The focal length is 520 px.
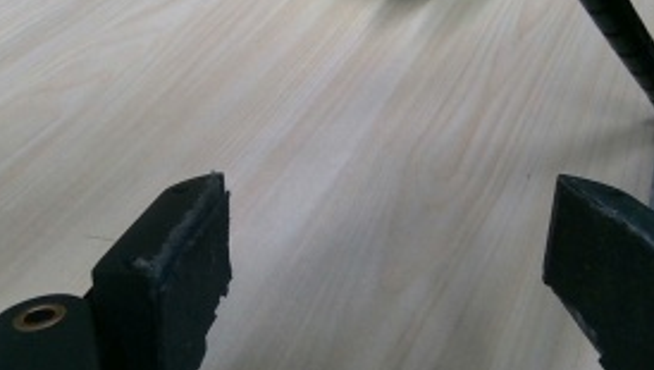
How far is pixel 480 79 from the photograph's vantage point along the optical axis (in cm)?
22.6

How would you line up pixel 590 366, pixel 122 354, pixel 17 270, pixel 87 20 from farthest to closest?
pixel 87 20
pixel 17 270
pixel 590 366
pixel 122 354

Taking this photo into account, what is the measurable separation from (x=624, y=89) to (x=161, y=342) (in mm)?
220

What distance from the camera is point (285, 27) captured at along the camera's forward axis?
10.22 inches

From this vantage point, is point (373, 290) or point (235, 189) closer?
point (373, 290)

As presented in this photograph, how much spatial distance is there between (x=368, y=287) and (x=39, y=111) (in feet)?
0.542

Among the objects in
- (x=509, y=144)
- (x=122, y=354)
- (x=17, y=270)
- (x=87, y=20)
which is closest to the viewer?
(x=122, y=354)

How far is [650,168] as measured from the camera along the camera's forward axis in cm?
18.9

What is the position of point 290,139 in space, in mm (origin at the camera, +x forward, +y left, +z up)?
(207, 15, 18)

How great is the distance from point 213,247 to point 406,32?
0.193 meters

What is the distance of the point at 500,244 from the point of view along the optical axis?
17.0cm

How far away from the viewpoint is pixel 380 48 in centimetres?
24.4

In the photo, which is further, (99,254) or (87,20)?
(87,20)

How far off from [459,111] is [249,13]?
0.126 meters

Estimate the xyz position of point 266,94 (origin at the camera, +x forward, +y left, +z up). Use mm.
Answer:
(226, 26, 40)

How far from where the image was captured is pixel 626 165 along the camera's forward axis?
0.190 m

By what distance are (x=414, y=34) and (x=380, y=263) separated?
13.2 centimetres

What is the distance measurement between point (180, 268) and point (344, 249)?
0.334 ft

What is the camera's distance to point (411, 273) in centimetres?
16.5

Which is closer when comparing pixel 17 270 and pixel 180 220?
pixel 180 220

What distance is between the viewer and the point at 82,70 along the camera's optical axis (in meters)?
0.245

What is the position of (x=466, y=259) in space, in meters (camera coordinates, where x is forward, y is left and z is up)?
(0.167, -0.046, -0.024)

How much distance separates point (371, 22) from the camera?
0.259m
